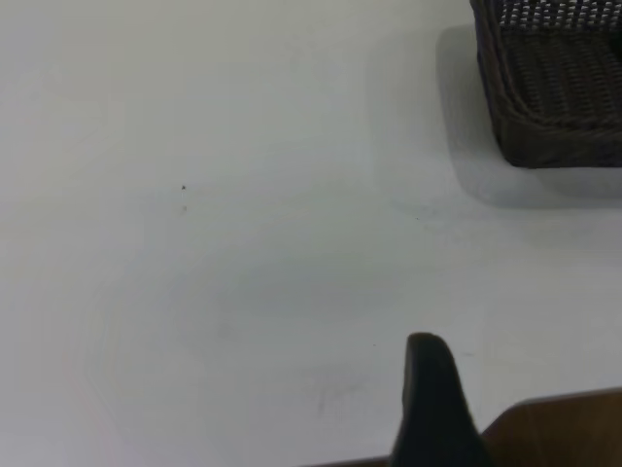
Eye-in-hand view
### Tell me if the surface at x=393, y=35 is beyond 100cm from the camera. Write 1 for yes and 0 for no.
0

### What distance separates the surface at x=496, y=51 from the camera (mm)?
432mm.

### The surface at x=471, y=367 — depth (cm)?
42.5cm.

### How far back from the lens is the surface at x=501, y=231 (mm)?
474mm.

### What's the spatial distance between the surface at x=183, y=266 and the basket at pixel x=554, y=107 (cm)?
33.6cm.

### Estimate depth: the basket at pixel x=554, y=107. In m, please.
0.510m.

